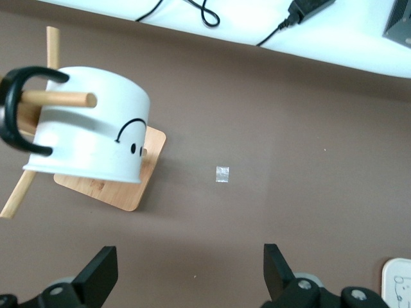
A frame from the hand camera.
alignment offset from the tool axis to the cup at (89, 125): 8 cm to the left / 8 cm up
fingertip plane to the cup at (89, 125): 3 cm
